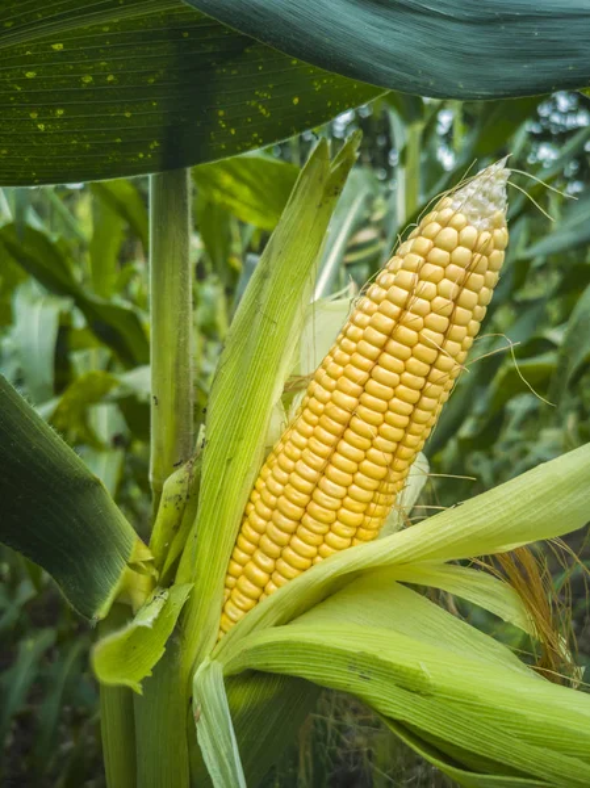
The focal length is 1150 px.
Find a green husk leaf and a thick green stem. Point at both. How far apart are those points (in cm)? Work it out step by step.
Green husk leaf: at (254, 385), depth: about 40.6 cm
Thick green stem: at (171, 325), depth: about 42.3 cm
Gap across the image: about 3.8 cm
Depth gap = 42.3 - 40.6 = 1.7 cm
Distance = sqrt(gap across the image^2 + depth gap^2) = sqrt(3.8^2 + 1.7^2) = 4.2 cm
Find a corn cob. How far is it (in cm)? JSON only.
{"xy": [375, 398], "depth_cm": 39.4}
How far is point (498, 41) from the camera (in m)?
0.322
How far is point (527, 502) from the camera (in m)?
0.368
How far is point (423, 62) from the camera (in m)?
0.316
